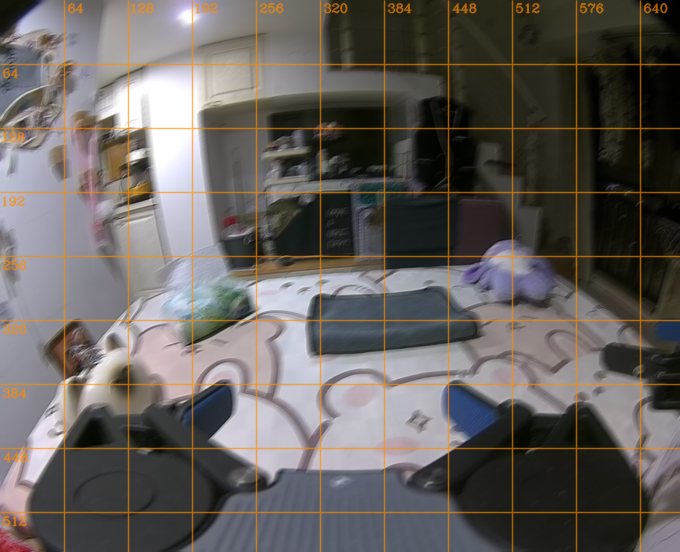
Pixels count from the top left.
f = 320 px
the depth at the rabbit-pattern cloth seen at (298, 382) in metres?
0.456 m.
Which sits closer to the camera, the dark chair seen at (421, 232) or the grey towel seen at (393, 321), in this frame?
The grey towel.
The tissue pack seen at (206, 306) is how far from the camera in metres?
0.558 m.
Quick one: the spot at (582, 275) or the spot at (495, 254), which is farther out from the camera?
The spot at (582, 275).
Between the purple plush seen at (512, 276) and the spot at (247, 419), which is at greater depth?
The purple plush seen at (512, 276).
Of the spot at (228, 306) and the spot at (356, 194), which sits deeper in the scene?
The spot at (356, 194).
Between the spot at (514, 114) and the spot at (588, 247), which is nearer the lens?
The spot at (514, 114).
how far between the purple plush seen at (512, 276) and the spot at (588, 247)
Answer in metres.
2.656 m.
